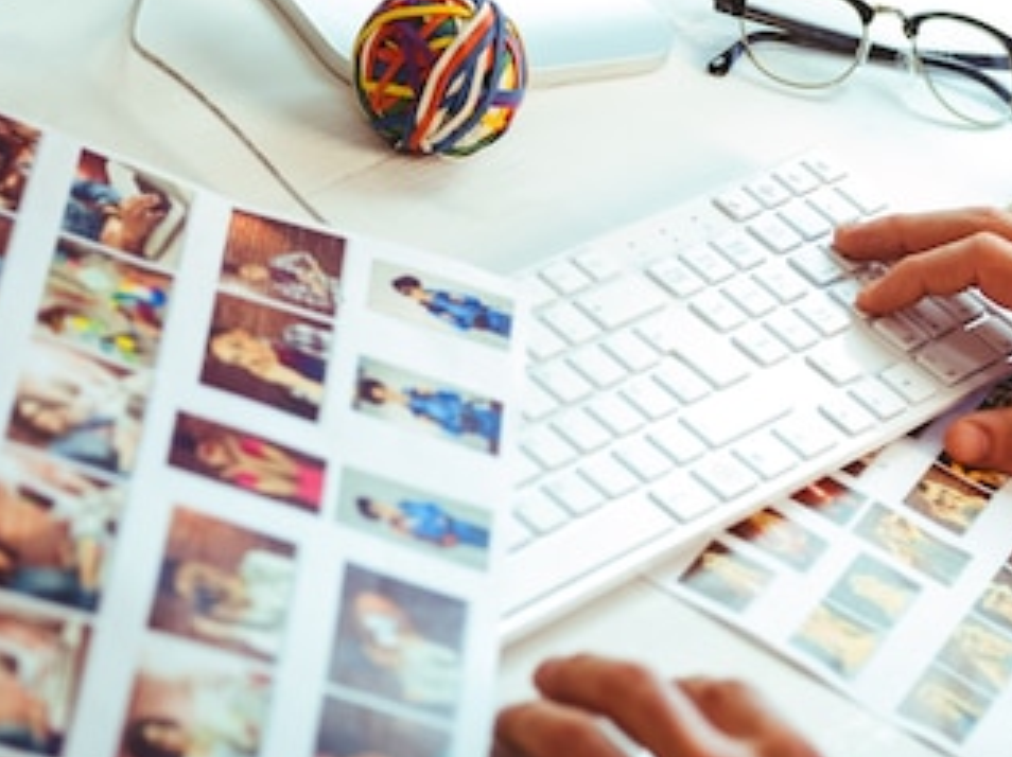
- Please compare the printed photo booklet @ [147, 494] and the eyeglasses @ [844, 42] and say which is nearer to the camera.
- the printed photo booklet
